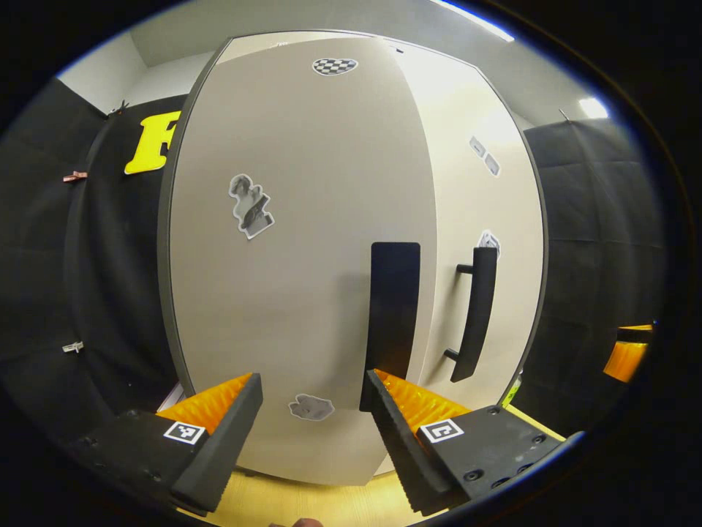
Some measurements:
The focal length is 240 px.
Is the spot at <170, 369> more distant from the camera than 200 mm? Yes
Tell me which of the spot at <380, 383> and the spot at <199, 108> is more distant from the lens. The spot at <199, 108>
how far between the spot at <117, 250> and the spot at <187, 379>
In mm, please. 698 mm
Give the 3D distance separating the spot at <224, 317> and the spot at <175, 319>. In mm, please. 64 mm
Check the photo: how much farther is the spot at <117, 250> than the spot at <187, 379>? In mm, please. 296 mm
What's the depth to the spot at <175, 319>? In mm, please. 192 mm
